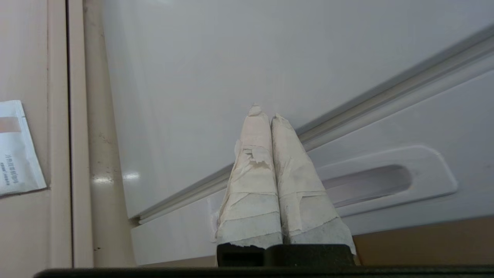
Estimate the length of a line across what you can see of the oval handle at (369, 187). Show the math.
True size ~ 1.4 cm
Endpoints: (365, 170), (372, 199)
Size in pixels = sqrt((372 - 365)**2 + (199 - 170)**2) = 30 px
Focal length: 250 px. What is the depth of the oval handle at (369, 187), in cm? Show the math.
Distance = focal length * true size / size in pixels = 250 * 1.4 / 30 = 11.7 cm
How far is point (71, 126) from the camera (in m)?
0.275
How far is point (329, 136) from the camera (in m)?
0.134
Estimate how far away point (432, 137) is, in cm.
10.4
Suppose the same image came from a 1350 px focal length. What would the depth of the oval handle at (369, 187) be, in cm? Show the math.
Distance = focal length * true size / size in pixels = 1350 * 1.4 / 30 = 63.0 cm
